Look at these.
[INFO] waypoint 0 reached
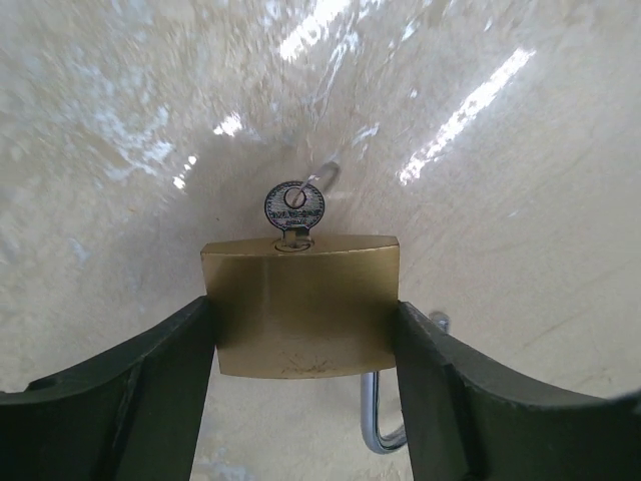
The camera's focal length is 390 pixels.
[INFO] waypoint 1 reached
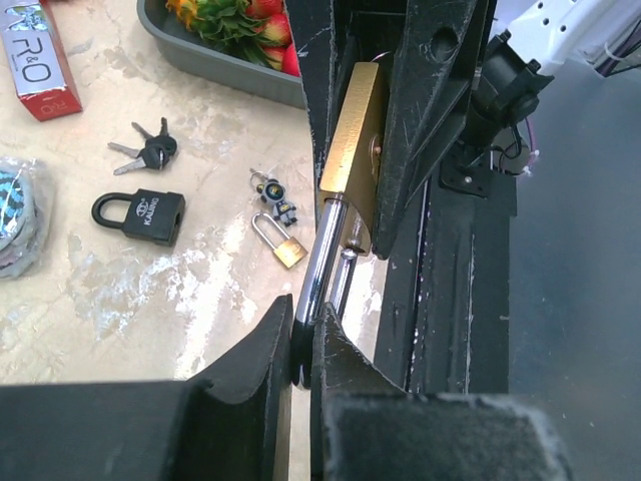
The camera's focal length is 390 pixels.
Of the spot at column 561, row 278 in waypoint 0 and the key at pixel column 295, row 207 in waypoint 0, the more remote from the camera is the spot at column 561, row 278 in waypoint 0.
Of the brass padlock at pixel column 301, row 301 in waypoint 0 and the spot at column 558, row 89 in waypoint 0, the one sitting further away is the spot at column 558, row 89 in waypoint 0.
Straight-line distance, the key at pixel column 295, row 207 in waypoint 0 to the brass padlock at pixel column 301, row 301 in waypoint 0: 3.1 cm.
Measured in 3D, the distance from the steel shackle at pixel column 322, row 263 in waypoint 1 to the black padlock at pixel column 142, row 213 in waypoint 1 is 33.0 cm.
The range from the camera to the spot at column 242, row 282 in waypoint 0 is 12.7 cm.
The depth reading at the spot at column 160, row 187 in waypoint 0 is 15.3 cm.
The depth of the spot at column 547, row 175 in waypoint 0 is 16.6 cm.
